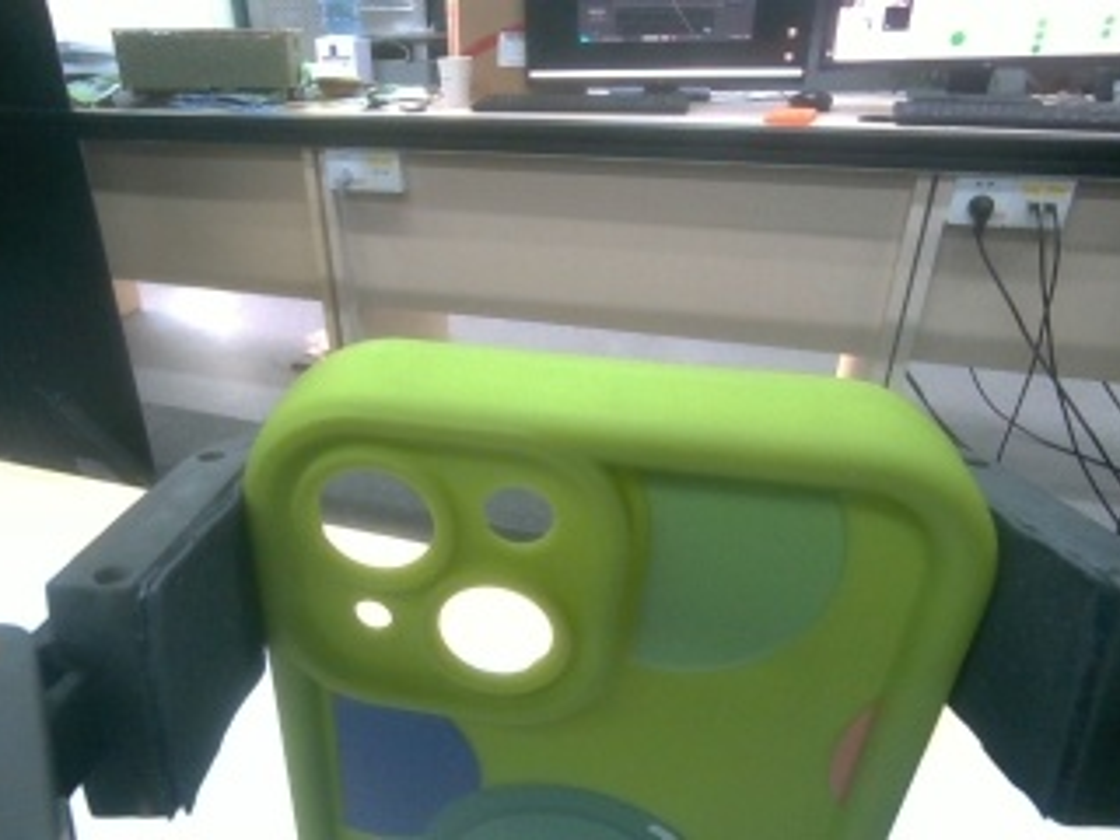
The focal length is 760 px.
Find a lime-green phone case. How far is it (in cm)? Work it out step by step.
Location: (638, 656)
Opposite edges: (260, 589), (988, 589)
Size in pixels = 988 - 260 = 728 px
True size ≈ 7.9 cm
Distance = focal length * true size / size in pixels = 760 * 7.9 / 728 = 8.2 cm
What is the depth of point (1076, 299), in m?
1.314
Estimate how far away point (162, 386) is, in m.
2.173
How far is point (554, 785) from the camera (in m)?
0.092
